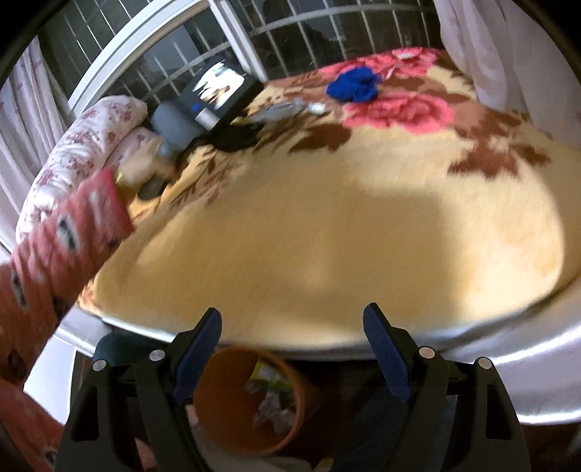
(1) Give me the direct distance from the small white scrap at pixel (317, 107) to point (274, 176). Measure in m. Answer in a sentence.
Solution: The estimated distance from point (274, 176) to the small white scrap at pixel (317, 107) is 0.213 meters.
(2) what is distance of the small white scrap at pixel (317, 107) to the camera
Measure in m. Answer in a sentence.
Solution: The small white scrap at pixel (317, 107) has a depth from the camera of 0.372 meters.
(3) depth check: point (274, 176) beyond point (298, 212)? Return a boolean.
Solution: true
